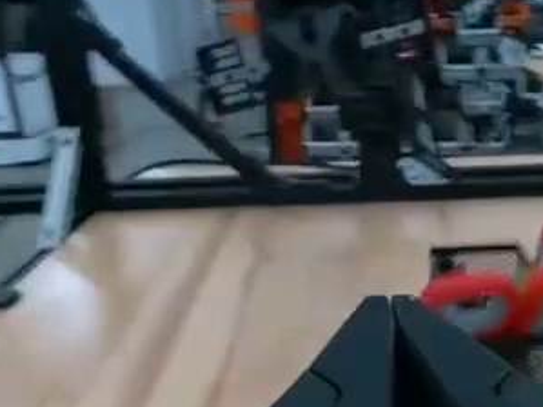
Input: Say the depth of point <540, 122>. Answer in centimetres. Just the number.
Output: 304.4
Input: How far is point <22, 88> away from point <540, 122>, in centimetres? Just the number.
Output: 313.0
Input: how far is point <135, 369> from point <267, 131> in real life
Answer in centimetres. Just the number.
Output: 238.4
